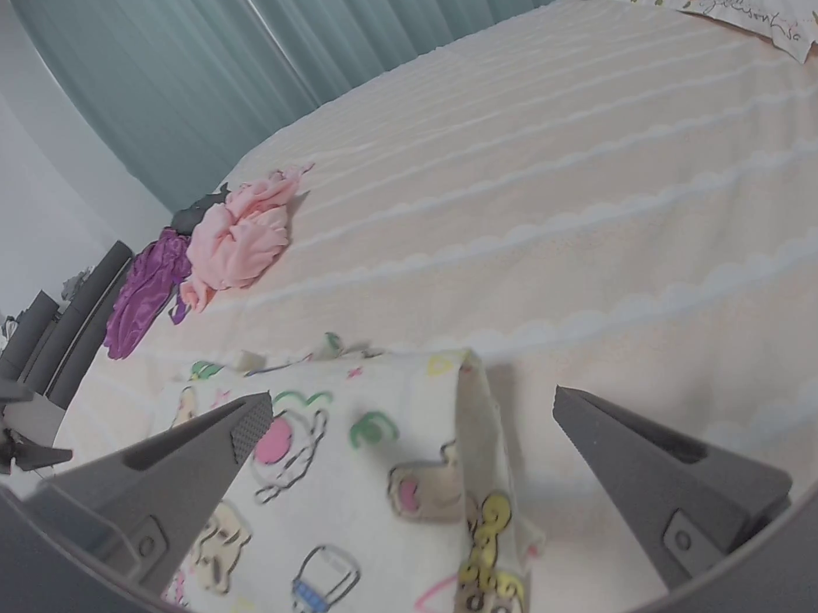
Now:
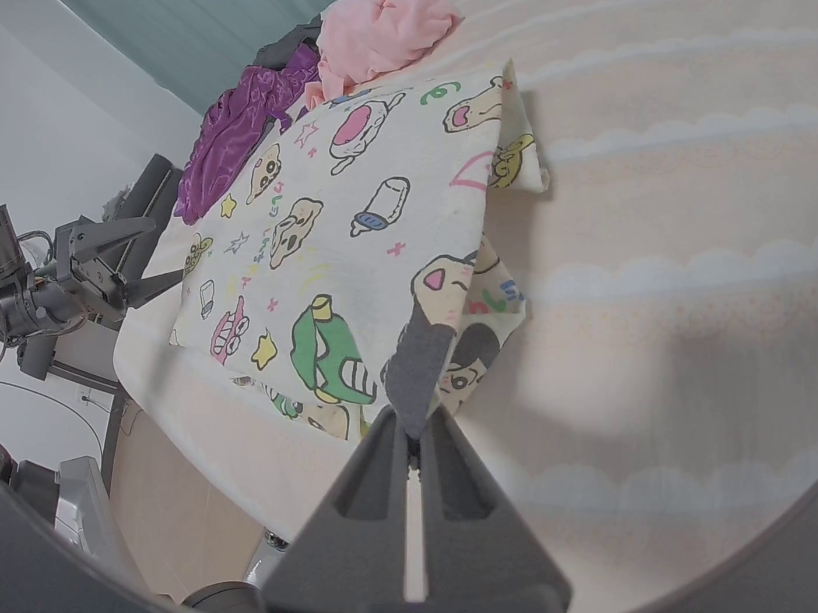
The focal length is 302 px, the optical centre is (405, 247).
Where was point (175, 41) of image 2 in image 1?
[146, 135]
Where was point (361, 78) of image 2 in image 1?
[217, 287]
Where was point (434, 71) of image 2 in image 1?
[246, 310]
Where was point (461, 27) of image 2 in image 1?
[283, 255]
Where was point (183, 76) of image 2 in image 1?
[151, 168]
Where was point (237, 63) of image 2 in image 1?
[200, 165]
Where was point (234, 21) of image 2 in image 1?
[199, 127]
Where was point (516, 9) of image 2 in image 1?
[315, 250]
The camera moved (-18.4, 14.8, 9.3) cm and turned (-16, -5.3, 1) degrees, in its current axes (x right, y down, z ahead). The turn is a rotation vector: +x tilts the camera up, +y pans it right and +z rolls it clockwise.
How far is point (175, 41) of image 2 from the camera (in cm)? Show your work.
In image 1: (146, 135)
Lens distortion: too large to triangulate
Depth by eye ~ 141.1 cm
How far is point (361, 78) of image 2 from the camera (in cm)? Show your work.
In image 1: (217, 287)
Lens distortion: too large to triangulate
Depth by eye ~ 33.1 cm
